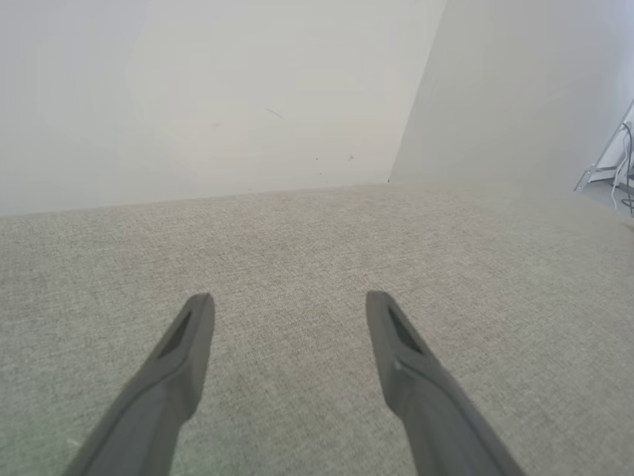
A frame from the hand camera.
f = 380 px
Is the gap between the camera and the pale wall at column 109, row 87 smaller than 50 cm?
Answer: Yes
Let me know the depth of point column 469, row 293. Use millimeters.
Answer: 222 mm, roughly.
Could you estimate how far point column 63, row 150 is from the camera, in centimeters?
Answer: 37.6 cm from the camera.
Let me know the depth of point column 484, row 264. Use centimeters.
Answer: It's roughly 25.2 cm from the lens.
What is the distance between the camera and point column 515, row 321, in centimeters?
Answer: Somewhere near 20.7 cm.
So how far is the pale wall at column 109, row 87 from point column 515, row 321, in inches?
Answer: They're about 16.1 in apart.
